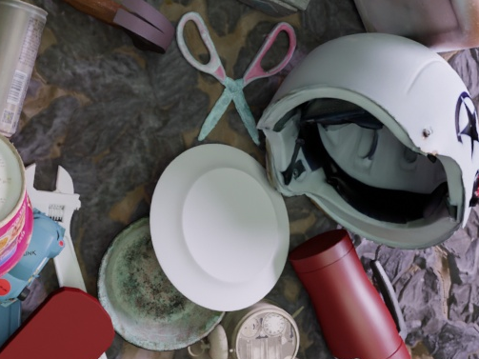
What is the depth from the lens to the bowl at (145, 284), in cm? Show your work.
Opposite edges: (114, 238), (198, 341)
True span across the view ≈ 15.0 cm
Apparent span = sqrt((198 - 114)^2 + (341 - 238)^2) = 133 px
Focal length ≈ 870 px
Depth = focal length * true span / apparent span = 870 * 15.0 / 133 = 98.1 cm
